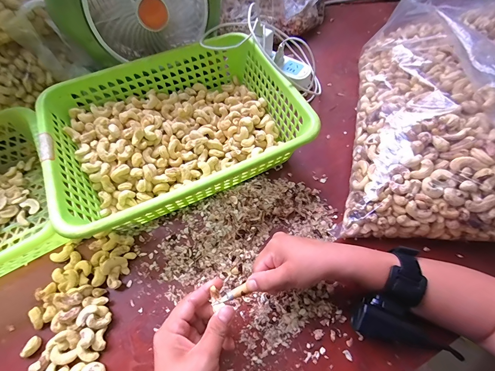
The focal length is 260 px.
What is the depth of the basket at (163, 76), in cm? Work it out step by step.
Opposite edges: (45, 194), (317, 114)
Real size ≈ 43.9 cm
Size in the image = √((317 - 45)² + (194 - 114)²) = 284 px
Depth = focal length · real size / size in the image = 260 · 43.9 / 284 = 40.2 cm
